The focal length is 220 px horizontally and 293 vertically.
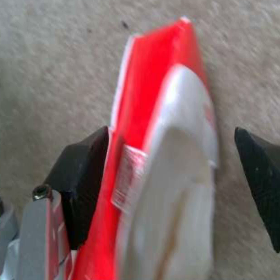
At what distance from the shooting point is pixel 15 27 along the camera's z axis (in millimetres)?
237

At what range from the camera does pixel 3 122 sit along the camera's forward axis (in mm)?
228

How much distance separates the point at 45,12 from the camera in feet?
0.754

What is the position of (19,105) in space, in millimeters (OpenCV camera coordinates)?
(-121, -27, 226)

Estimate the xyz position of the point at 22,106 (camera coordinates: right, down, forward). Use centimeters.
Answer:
(-11.7, -2.5, 22.5)

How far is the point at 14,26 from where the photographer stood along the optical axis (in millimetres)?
237

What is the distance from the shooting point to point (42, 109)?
8.60 inches

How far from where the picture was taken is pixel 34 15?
9.16 inches

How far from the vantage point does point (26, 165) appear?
0.216 meters

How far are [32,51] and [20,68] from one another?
0.018 m

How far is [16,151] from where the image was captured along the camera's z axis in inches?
8.69

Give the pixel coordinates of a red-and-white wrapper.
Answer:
[162,160]
